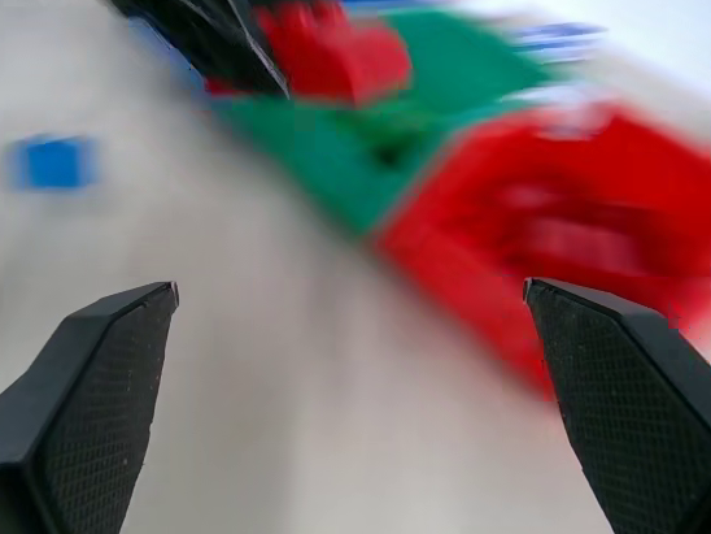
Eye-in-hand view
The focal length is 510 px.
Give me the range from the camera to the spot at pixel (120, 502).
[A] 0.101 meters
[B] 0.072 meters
B
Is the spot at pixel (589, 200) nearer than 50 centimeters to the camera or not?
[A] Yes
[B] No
A
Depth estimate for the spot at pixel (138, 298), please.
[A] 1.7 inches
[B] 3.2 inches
B
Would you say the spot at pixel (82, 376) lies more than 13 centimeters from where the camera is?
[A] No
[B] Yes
A
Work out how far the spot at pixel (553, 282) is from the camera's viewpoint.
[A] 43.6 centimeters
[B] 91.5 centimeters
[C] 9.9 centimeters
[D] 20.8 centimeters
C
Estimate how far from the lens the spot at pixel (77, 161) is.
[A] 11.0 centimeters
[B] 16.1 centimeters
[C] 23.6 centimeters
C
